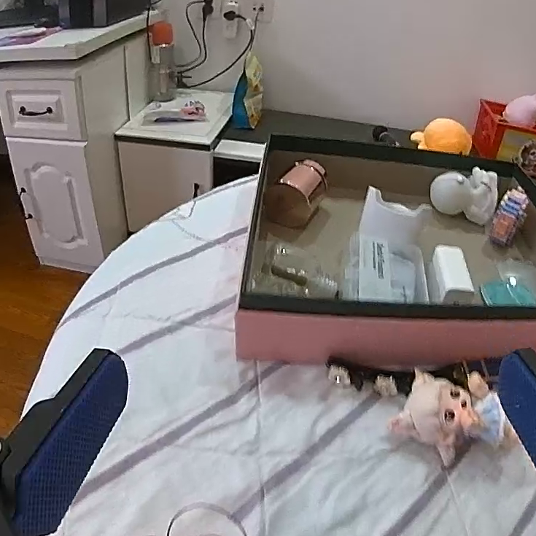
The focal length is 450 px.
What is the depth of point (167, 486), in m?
0.201
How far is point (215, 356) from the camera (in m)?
0.282
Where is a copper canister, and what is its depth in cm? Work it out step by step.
Location: (292, 198)
Edge pixels: (277, 223), (315, 161)
Span in the image = sqrt((315 - 277)^2 + (223 - 161)^2) = 73 px
Actual span: about 6.8 cm
Distance = focal length * actual span / span in the image = 450 * 6.8 / 73 = 41.9 cm
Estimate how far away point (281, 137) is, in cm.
44.5
